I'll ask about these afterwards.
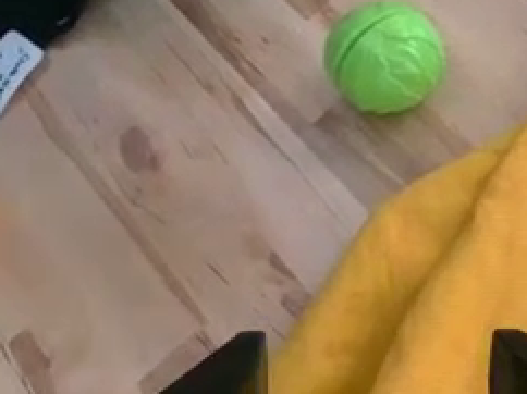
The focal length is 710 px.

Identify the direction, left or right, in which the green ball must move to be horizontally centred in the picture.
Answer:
left
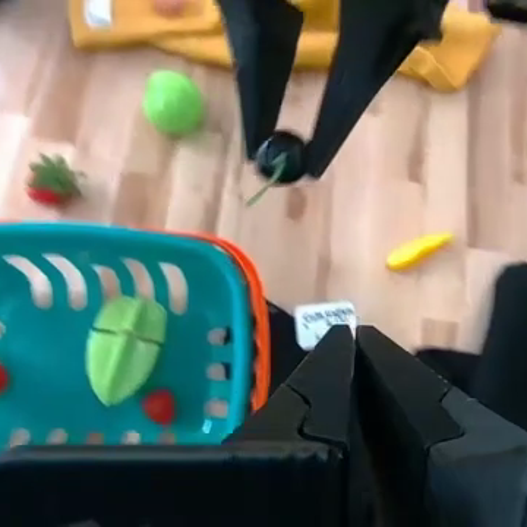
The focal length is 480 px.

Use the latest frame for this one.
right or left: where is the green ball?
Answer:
left
